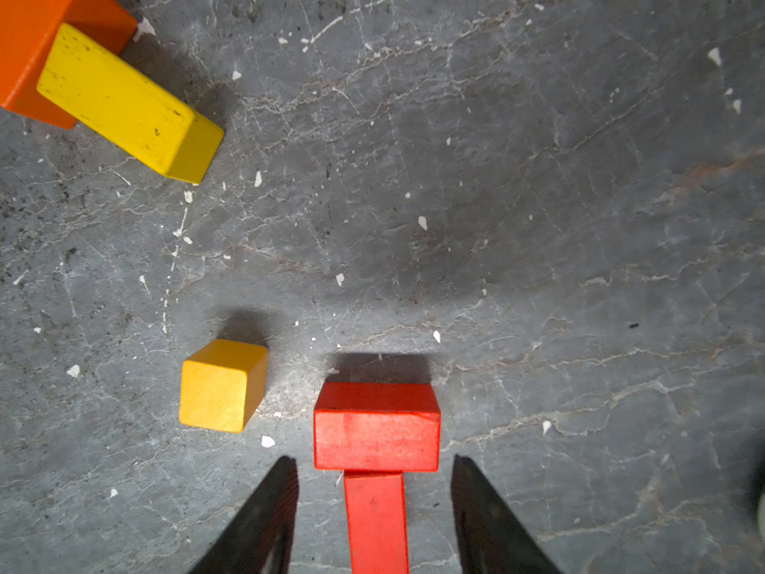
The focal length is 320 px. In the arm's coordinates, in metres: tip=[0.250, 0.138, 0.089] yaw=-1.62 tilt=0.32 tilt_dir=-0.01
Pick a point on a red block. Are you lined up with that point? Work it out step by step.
Red block: at (375, 421)
Going straight down, the gripper lands at: (386, 364)
Offset right in the picture ≈ -0.005 m
Offset up in the picture ≈ -0.015 m
Picture right, in the arm's axes = (cos(yaw), sin(yaw)) = (cos(-1.62), sin(-1.62)) = (-0.049, -0.999)
Picture up, in the arm's axes = (-sin(yaw), cos(yaw)) = (0.999, -0.049)
Move = offset right · picture right + offset up · picture up = -0.005 · (-0.049, -0.999) + (-0.015) · (0.999, -0.049) = (-0.015, 0.006) m
Target = tip + move = (0.250, 0.138) + (-0.015, 0.006) = (0.235, 0.144) m
Length of the move = √((-0.015)² + 0.006²) = 0.016 m
Lined up (within 0.02 m)? 0.016 < 0.02, so yes
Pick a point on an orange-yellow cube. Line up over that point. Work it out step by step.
Orange-yellow cube: at (222, 393)
Going straight down, the gripper lands at: (386, 364)
Offset right in the picture ≈ -0.074 m
Offset up in the picture ≈ -0.002 m
Picture right, in the arm's axes = (cos(yaw), sin(yaw)) = (cos(-1.62), sin(-1.62)) = (-0.049, -0.999)
Picture up, in the arm's axes = (-sin(yaw), cos(yaw)) = (0.999, -0.049)
Move = offset right · picture right + offset up · picture up = -0.074 · (-0.049, -0.999) + (-0.002) · (0.999, -0.049) = (0.002, 0.074) m
Target = tip + move = (0.250, 0.138) + (0.002, 0.074) = (0.252, 0.212) m
Length of the move = √(0.002² + 0.074²) = 0.074 m
Lined up before the move (within 0.02 m)? 0.074 ≥ 0.02, so no
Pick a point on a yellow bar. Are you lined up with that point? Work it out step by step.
Yellow bar: at (97, 88)
Going straight down, the gripper lands at: (386, 364)
Offset right in the picture ≈ -0.115 m
Offset up in the picture ≈ 0.118 m
Picture right, in the arm's axes = (cos(yaw), sin(yaw)) = (cos(-1.62), sin(-1.62)) = (-0.049, -0.999)
Picture up, in the arm's axes = (-sin(yaw), cos(yaw)) = (0.999, -0.049)
Move = offset right · picture right + offset up · picture up = -0.115 · (-0.049, -0.999) + 0.118 · (0.999, -0.049) = (0.124, 0.109) m
Target = tip + move = (0.250, 0.138) + (0.124, 0.109) = (0.374, 0.247) m
Length of the move = √(0.124² + 0.109²) = 0.165 m
Lined up (within 0.02 m)? 0.165 ≥ 0.02, so no
